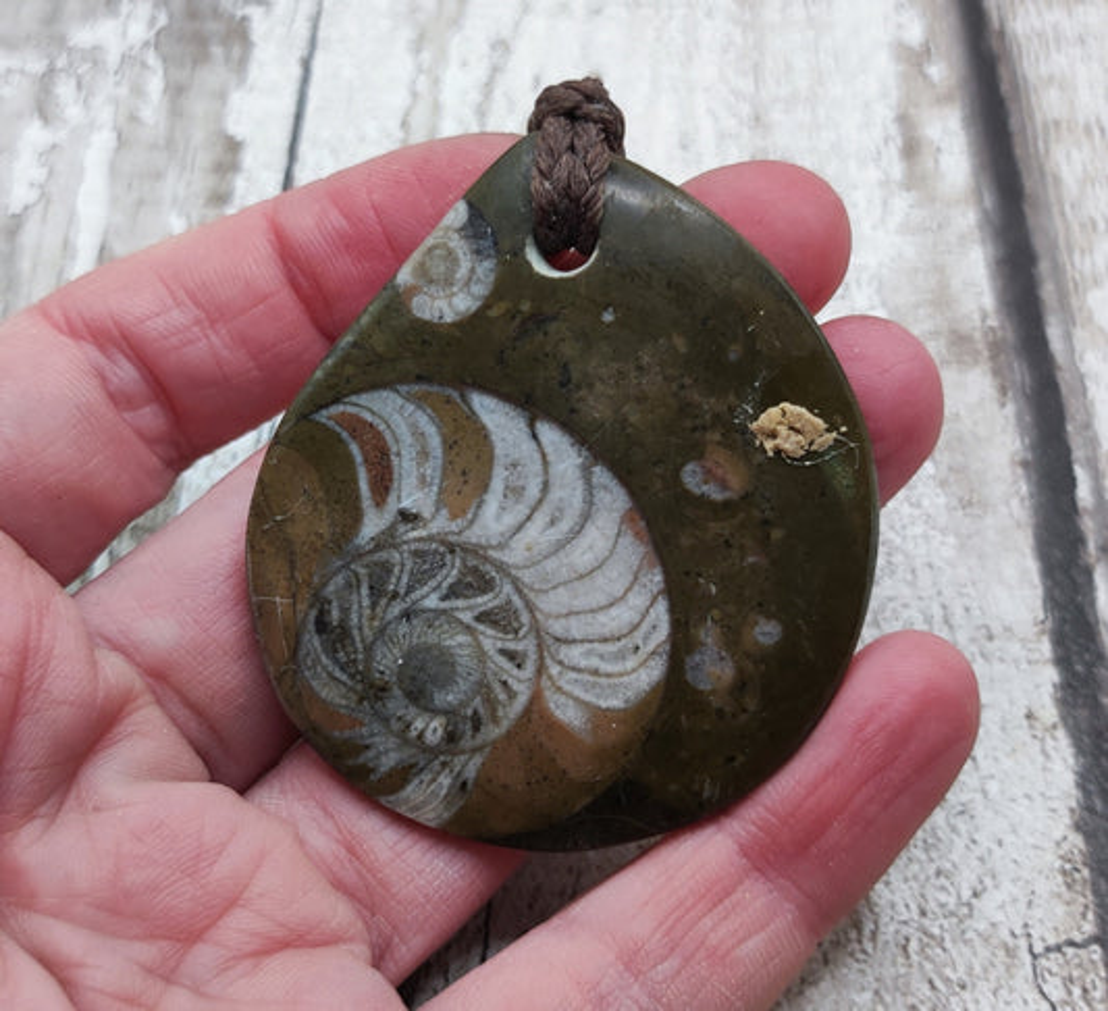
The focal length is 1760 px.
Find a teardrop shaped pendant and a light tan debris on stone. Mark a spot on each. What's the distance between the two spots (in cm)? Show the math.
Teardrop shaped pendant: at (566, 525), depth ≈ 15.7 cm
Light tan debris on stone: at (790, 431), depth ≈ 15.3 cm
Difference in the image plane ≈ 2.1 cm
Depth difference = 15.7 - 15.3 = 0.4 cm
Total distance = √(difference in the image plane² + depth difference²) = √(2.1² + 0.4²) = 2.1 cm
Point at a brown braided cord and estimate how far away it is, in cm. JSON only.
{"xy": [572, 163], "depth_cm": 15.3}
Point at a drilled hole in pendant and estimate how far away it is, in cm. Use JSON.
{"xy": [558, 261], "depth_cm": 15.8}
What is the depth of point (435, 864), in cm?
16.2
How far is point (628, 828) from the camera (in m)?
0.16
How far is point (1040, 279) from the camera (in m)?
0.20
